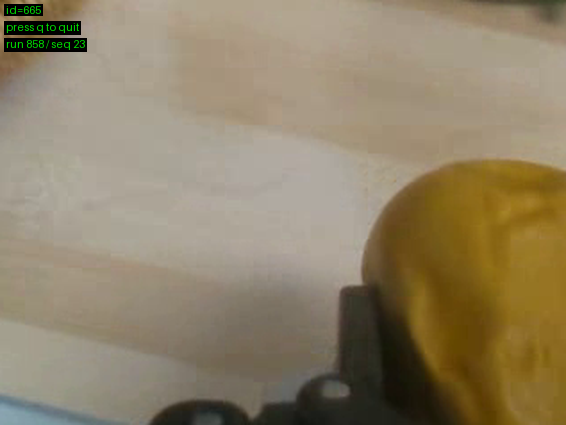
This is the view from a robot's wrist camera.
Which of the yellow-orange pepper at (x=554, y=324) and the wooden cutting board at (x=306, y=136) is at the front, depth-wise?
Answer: the yellow-orange pepper
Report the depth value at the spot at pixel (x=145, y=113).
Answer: Depth: 29.8 cm.
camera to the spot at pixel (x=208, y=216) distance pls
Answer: I'd estimate 29.3 cm.
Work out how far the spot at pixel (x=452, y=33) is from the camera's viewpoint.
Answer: Its depth is about 30.1 cm.
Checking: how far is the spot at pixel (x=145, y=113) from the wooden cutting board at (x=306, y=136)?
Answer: Somewhere around 4.5 cm.
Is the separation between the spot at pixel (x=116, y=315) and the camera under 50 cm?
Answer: yes
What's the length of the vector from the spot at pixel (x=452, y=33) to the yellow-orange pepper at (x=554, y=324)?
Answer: ~16.4 cm
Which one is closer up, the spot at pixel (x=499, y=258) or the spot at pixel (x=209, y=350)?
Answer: The spot at pixel (x=499, y=258).
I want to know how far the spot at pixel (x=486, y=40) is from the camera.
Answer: Close to 30.1 cm.
